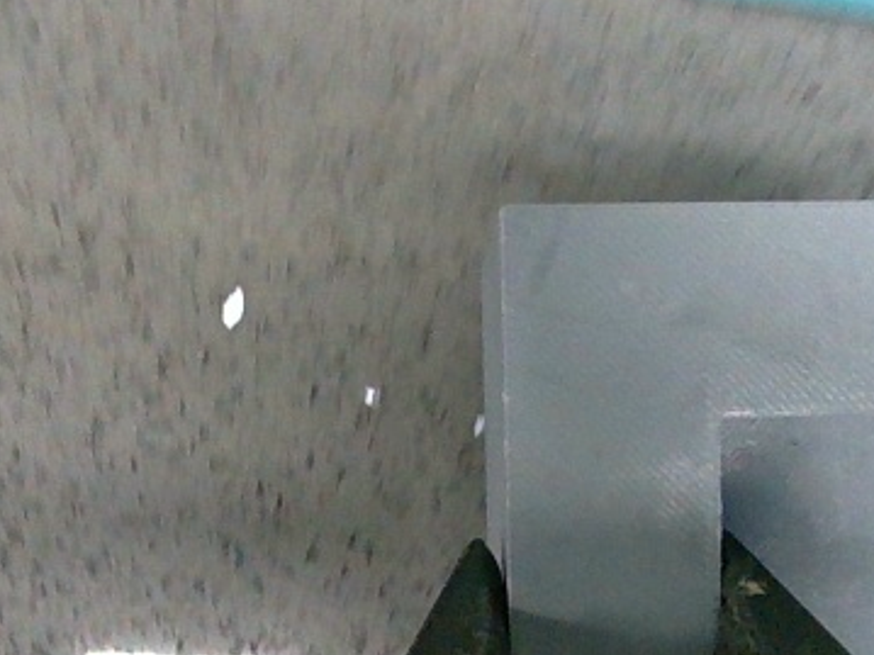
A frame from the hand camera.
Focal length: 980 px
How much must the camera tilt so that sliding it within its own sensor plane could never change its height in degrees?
around 10 deg
